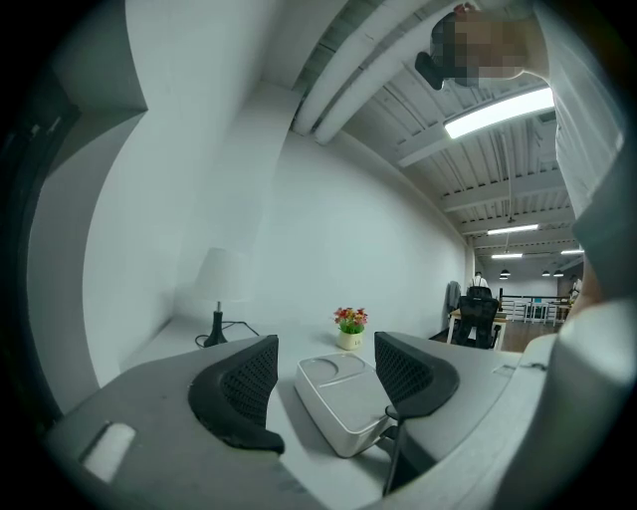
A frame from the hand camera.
the tray at [342, 394] z distance from camera:
0.25 meters
depth at the spot at pixel [407, 176]:
1.81 meters
nearer to lens (the spot at pixel [266, 305] / the spot at pixel [430, 288]):
the spot at pixel [266, 305]
foreground pick, the spot at pixel [212, 233] vs the spot at pixel [402, 305]:
the spot at pixel [212, 233]
distance camera to the spot at pixel [414, 260]:
1.87 meters
camera-to-spot at pixel [387, 140] distance:
1.64 meters
